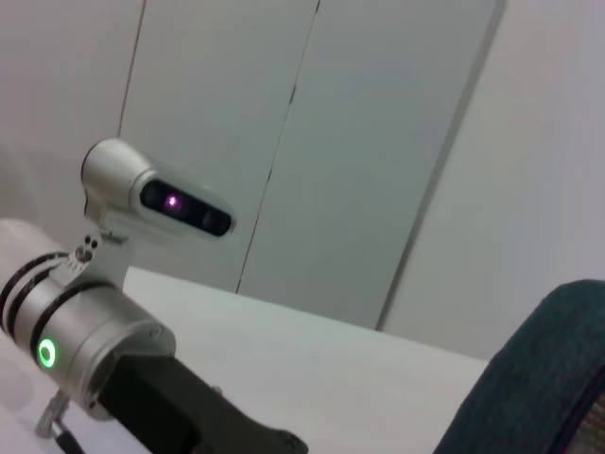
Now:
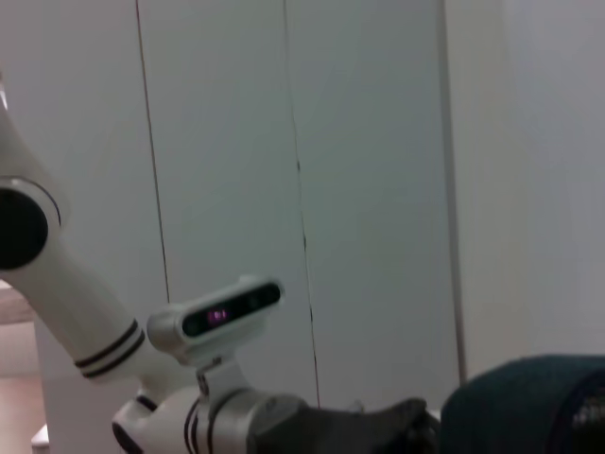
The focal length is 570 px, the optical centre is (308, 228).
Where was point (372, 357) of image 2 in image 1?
[305, 247]
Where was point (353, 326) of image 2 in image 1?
[298, 209]
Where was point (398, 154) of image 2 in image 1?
[419, 43]
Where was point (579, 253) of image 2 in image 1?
[571, 222]
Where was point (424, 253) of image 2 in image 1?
[401, 163]
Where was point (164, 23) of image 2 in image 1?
out of view
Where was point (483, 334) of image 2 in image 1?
[424, 265]
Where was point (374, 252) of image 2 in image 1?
[350, 141]
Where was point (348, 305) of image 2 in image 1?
[301, 186]
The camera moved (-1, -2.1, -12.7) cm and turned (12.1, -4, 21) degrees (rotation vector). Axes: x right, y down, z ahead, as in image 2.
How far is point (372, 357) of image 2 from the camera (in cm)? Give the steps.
Match in image 1: (305, 247)
Lens distortion: small
With the camera's turn undone = (305, 247) rotated by (-12.1, 4, -21) degrees = (374, 360)
Disparity in y = 360 - 357 = 3 px, too small to triangulate
Estimated depth ≈ 130.4 cm
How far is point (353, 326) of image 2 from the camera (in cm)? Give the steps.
Match in image 1: (298, 209)
Lens distortion: small
With the camera's turn undone = (298, 209) rotated by (-12.1, 4, -21) degrees = (353, 325)
Disparity in y = 325 - 326 = -1 px, too small to triangulate
Estimated depth ≈ 129.0 cm
